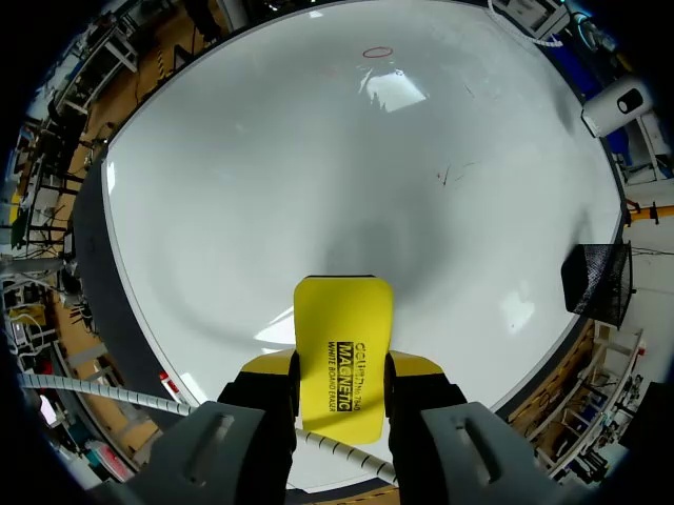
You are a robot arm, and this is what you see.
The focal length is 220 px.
1. Compute the depth of the spot at 304,398 in camera coordinates.
I'd say 0.105 metres.
2. In this picture, how far from the camera is the spot at 451,315?
Maybe 0.170 metres.
3. Estimate the distance between the camera and the spot at 393,194.
Roughly 0.167 metres from the viewpoint.
4. How far from the camera would you say the spot at 390,137 is?
0.166 metres from the camera.
5. Measure the spot at 304,398 to the spot at 458,207, straight line.
I'd say 0.182 metres.
6. From the camera, how far is the spot at 357,183?
It's about 0.167 metres away.
7. How far away from the viewer does the spot at 300,93 sit?
0.164 metres, roughly.
8. Compute the depth of the spot at 458,207 in camera coordinates.
Around 0.168 metres.
